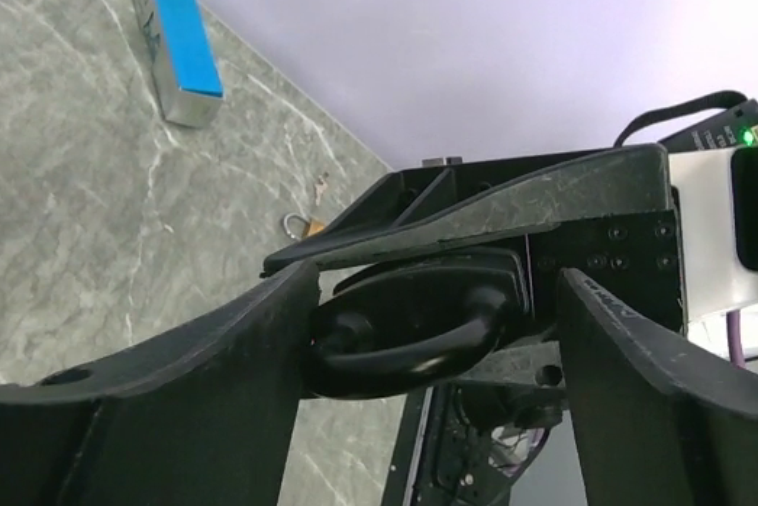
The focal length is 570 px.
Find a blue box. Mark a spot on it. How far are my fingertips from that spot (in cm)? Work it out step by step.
Where the fingertips would meet: at (437, 278), depth ≈ 14.9 cm
Blue box: at (187, 80), depth ≈ 49.0 cm
Ahead = object depth − fingertip depth = 49.0 − 14.9 = 34.1 cm
Right of the fingertips ≈ -23.1 cm
Down from the fingertips ≈ -13.1 cm
Distance = √(ahead² + right² + down²) = √(34.1² + (-23.1)² + (-13.1)²) = 43.2 cm
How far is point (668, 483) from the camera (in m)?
0.068
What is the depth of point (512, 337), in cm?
17.7
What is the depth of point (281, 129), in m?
0.621
